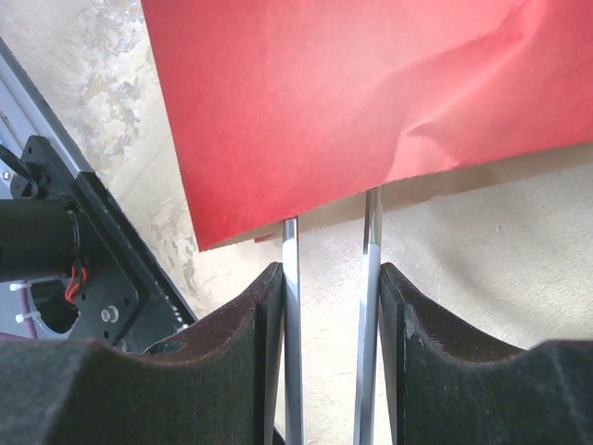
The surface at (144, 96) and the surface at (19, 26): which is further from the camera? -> the surface at (19, 26)
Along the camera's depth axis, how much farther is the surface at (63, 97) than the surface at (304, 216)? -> 136 millimetres
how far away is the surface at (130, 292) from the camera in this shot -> 310 millimetres
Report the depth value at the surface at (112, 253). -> 321 millimetres
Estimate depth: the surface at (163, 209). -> 304 millimetres
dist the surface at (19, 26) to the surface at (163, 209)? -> 264 millimetres
